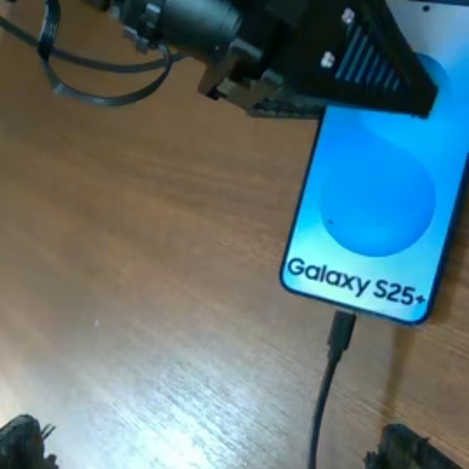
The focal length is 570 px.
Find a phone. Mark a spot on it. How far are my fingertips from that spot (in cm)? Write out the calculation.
Where the fingertips would meet: pixel (212, 448), depth ≈ 9.5 cm
Phone: pixel (389, 158), depth ≈ 27.9 cm
Forward = object depth - fingertip depth = 27.9 - 9.5 = 18.4 cm
Right of the fingertips ≈ 8.7 cm
Down from the fingertips ≈ -7.6 cm
Straight-line distance = √(forward² + right² + down²) = √(18.4² + 8.7² + (-7.6)²) = 21.7 cm
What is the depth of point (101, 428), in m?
0.448
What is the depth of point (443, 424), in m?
0.257
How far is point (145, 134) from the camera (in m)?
0.487
